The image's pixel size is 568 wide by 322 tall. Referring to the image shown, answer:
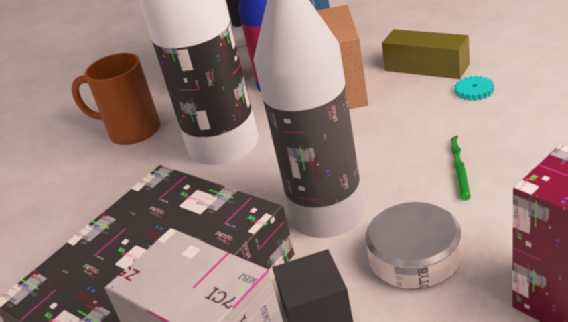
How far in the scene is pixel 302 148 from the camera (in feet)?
2.112

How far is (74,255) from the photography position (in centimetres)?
65.4

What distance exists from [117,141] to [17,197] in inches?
5.46

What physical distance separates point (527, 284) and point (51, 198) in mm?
546

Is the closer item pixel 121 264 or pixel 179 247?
pixel 179 247

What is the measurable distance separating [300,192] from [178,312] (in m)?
0.248

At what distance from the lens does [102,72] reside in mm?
915

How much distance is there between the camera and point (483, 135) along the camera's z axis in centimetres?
79.2

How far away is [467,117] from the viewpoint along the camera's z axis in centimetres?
82.6

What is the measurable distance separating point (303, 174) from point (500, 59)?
38.6 centimetres

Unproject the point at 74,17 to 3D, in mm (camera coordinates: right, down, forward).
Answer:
(-376, -257, 1293)

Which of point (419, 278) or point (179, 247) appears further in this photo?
point (419, 278)

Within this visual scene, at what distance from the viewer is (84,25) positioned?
1.257 meters

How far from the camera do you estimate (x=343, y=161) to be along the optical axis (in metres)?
0.664

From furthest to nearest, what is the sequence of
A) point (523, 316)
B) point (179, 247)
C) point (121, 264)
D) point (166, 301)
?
point (121, 264) > point (523, 316) > point (179, 247) > point (166, 301)

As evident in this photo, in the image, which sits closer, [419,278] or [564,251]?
[564,251]

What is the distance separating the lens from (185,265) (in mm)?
488

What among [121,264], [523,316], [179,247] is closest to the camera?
[179,247]

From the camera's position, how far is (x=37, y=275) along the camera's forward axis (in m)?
0.642

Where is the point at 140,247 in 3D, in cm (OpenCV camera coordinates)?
(-12.9, 7.8, 64.6)

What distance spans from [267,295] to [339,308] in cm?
12.8

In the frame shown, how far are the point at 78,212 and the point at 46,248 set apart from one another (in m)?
0.059

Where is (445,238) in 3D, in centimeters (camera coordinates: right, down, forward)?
(14.0, 6.7, 62.6)
